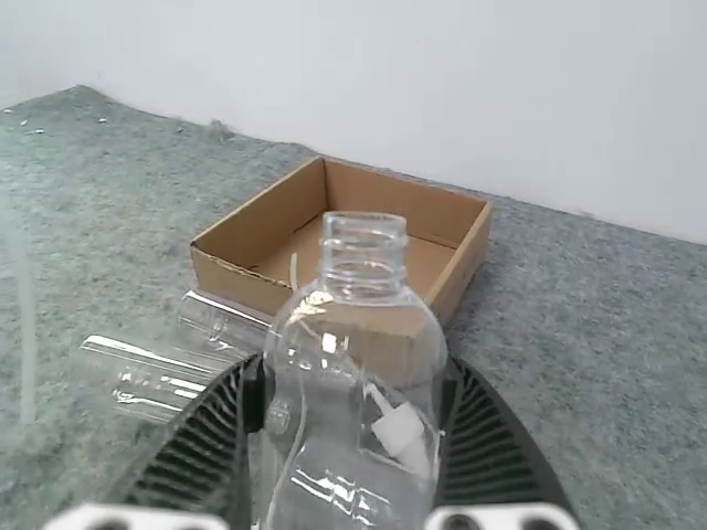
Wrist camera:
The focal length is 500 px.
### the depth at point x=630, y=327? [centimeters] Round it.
34

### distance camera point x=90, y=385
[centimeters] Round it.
29

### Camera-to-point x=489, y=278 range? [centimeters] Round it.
38

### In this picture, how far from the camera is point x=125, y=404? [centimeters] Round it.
28

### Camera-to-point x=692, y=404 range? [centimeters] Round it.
29

